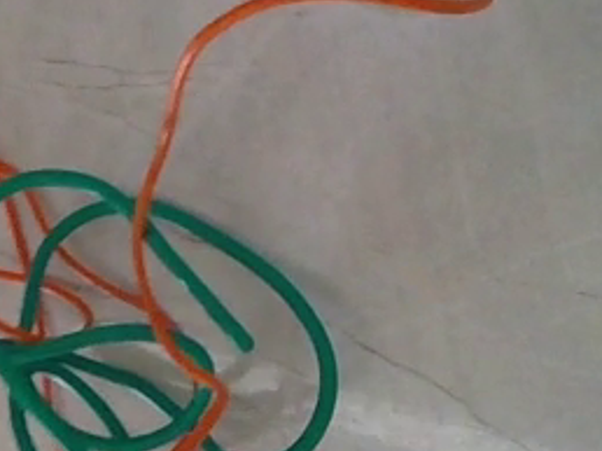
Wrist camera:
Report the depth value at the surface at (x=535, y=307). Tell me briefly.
15.4 centimeters, roughly.
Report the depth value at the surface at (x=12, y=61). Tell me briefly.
17.3 centimeters, roughly.
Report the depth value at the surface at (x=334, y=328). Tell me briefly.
16.5 centimeters, roughly.
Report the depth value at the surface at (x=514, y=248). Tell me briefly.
15.3 centimeters, roughly.
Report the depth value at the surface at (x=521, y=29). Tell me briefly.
14.6 centimeters, roughly.
